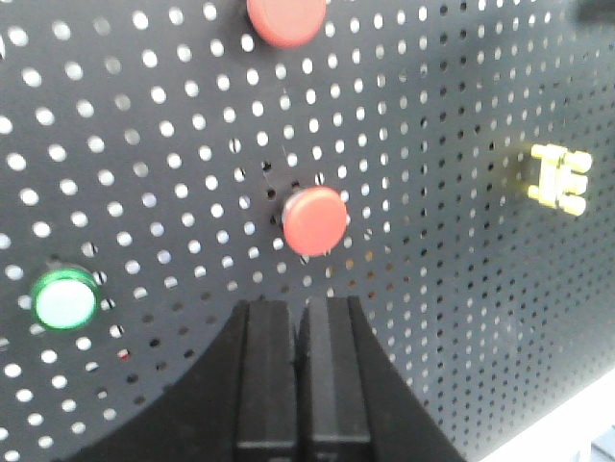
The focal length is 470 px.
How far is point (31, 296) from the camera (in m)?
0.222
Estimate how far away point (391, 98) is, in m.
0.284
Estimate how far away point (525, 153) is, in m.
0.359
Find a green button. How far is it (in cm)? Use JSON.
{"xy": [64, 294], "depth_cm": 21.8}
